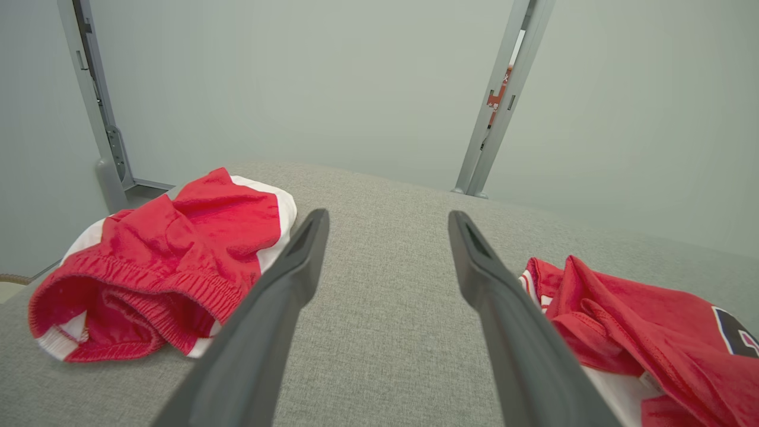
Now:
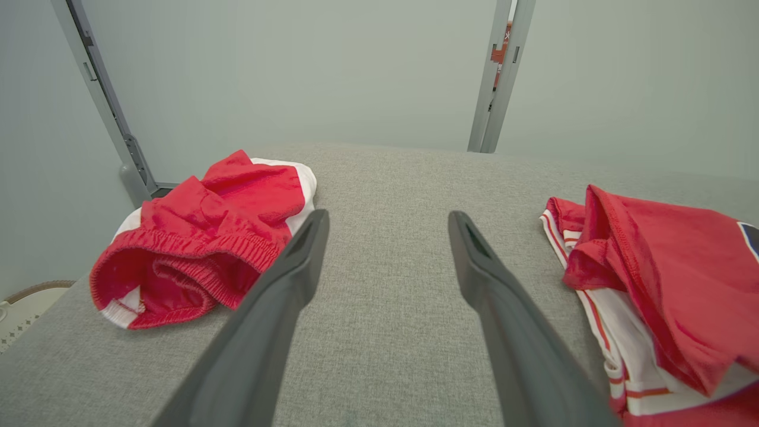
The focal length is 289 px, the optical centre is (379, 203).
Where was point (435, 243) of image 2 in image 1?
[411, 294]
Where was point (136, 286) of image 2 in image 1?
[81, 312]
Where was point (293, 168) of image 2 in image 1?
[273, 196]
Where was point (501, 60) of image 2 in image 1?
[498, 103]
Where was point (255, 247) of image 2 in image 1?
[215, 290]
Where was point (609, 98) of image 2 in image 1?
[595, 155]
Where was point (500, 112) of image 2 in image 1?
[492, 152]
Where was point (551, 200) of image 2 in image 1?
[532, 261]
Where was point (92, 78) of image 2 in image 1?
[83, 67]
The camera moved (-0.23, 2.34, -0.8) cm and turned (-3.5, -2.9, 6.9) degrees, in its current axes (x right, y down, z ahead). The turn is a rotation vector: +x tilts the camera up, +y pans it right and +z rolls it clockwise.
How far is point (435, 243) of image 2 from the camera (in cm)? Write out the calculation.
In image 1: (411, 294)
Lens distortion: small
Corrected for the turn = (411, 294) rotated by (3.5, 2.9, -6.9) degrees = (435, 270)
Parallax in y = 270 − 243 = 27 px
Pixels from centre = 270 − 203 = 67 px
Depth = (focal length × move down − pixels from centre × move ahead) ÷ parallax = (289 × 2.34 − 67 × (-0.8)) ÷ 27 = (676.26 − (-53.6)) ÷ 27 = 729.86 ÷ 27 = 27.0 cm
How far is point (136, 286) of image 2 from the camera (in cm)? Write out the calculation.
In image 1: (81, 312)
Lens distortion: too large to triangulate
Depth by eye ≈ 20.4 cm
